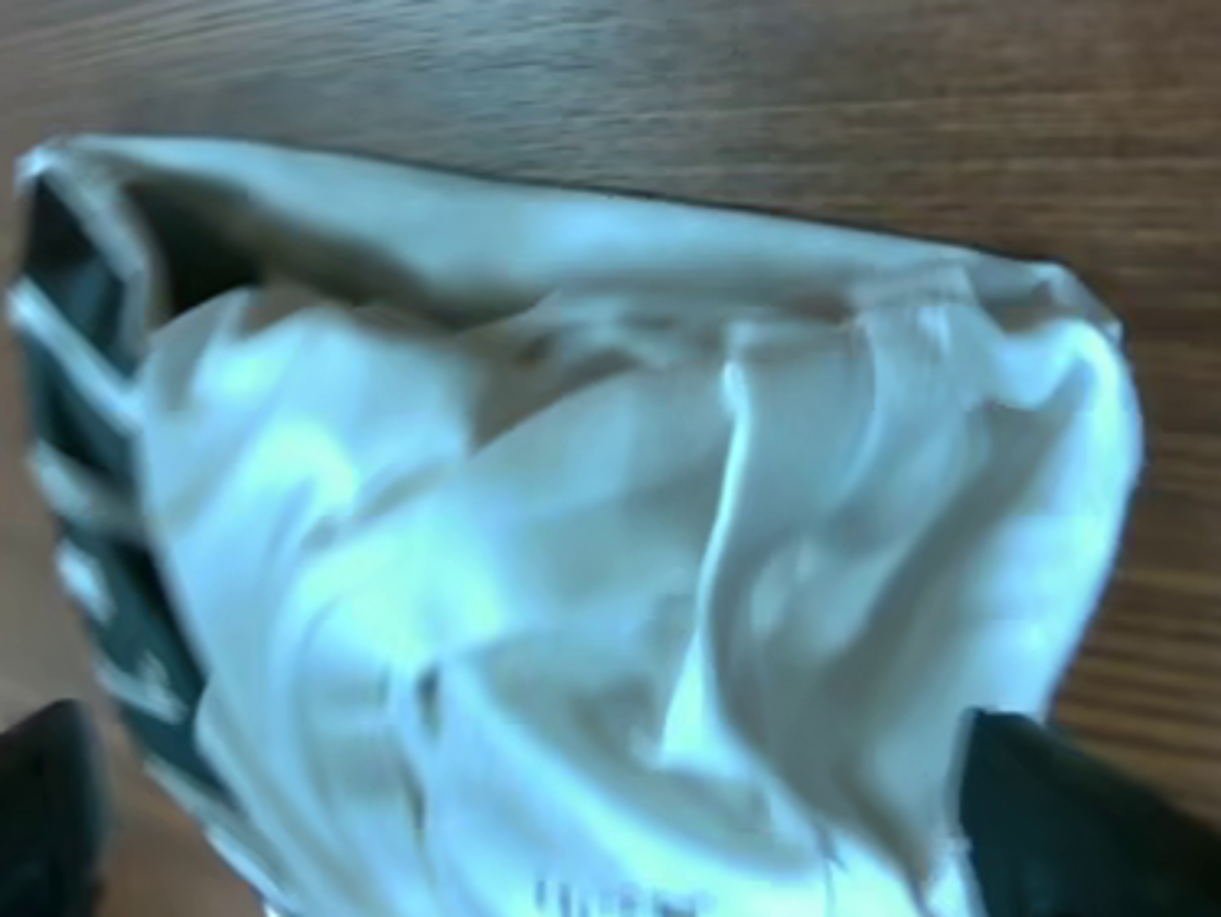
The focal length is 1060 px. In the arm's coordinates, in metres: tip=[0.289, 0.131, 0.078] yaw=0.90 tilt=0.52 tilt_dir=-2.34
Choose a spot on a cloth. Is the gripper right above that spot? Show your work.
Cloth: pixel (586, 497)
Going straight down, the gripper lands at: (702, 569)
Error right in the picture ≈ -0.014 m
Error up in the picture ≈ 0.007 m
Picture right, in the arm's axes = (cos(yaw), sin(yaw)) = (cos(0.90), sin(0.90)) = (0.622, 0.783)
Picture up, in the arm's axes = (-sin(yaw), cos(yaw)) = (-0.783, 0.622)
Move = error right × picture right + error up × picture up = -0.014 × (0.622, 0.783) + 0.007 × (-0.783, 0.622) = (-0.014, -0.007) m
New position = tip + move = (0.289, 0.131) + (-0.014, -0.007) = (0.275, 0.124) m
Length of the move = √((-0.014)² + (-0.007)²) = 0.016 m
Lined up (within 0.02 m)? 0.016 < 0.02, so yes
